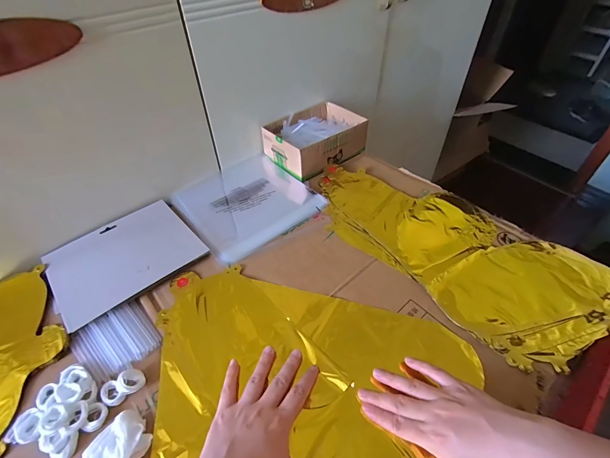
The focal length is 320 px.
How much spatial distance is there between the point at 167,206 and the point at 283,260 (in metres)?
0.236

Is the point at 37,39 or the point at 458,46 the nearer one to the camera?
the point at 37,39

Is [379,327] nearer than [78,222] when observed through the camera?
Yes

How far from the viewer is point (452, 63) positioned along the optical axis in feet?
3.807

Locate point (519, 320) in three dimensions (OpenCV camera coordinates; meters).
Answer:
(0.274, 0.117, 0.404)

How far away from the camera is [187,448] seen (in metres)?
0.314

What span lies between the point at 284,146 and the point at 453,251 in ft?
1.127

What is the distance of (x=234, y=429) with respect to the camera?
0.297 metres

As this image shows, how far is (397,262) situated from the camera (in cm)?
46.9

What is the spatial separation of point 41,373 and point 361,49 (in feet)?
2.647

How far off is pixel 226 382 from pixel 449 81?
129.2 centimetres

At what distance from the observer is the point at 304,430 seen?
1.068 feet

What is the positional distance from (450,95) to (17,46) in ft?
4.189

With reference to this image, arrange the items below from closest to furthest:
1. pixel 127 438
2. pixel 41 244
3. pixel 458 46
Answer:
pixel 127 438, pixel 41 244, pixel 458 46

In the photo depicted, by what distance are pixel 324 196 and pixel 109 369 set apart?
1.311ft

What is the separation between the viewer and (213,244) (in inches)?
19.36

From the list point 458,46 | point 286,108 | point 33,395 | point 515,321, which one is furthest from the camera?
point 458,46

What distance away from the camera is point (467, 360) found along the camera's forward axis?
1.223 ft

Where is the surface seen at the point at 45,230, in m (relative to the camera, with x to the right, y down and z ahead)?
(-0.432, 0.003, 0.527)

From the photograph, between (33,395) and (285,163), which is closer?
(33,395)

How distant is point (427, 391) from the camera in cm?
32.2

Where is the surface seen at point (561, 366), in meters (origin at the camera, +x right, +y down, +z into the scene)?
(0.298, 0.159, 0.367)

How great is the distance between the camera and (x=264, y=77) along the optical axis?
73.7 cm
